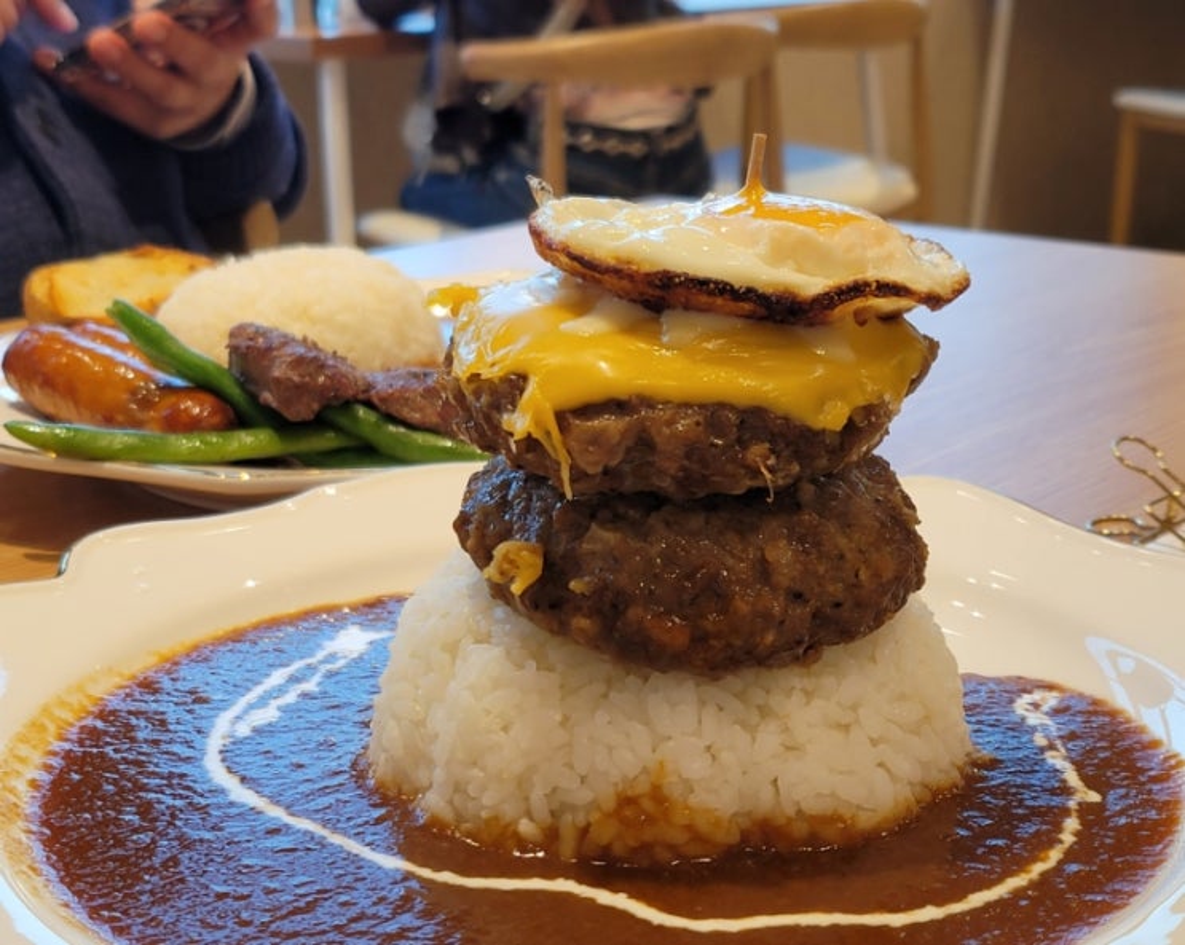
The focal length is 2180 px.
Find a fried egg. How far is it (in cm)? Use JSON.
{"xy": [748, 257], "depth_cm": 44.5}
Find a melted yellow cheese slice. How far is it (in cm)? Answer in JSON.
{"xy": [673, 357], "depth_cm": 44.1}
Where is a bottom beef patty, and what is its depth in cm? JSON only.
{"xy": [699, 564], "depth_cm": 45.0}
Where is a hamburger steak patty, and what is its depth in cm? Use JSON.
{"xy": [675, 440], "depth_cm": 43.5}
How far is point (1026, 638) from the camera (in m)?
0.550
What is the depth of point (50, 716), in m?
0.492
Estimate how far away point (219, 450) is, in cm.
61.9
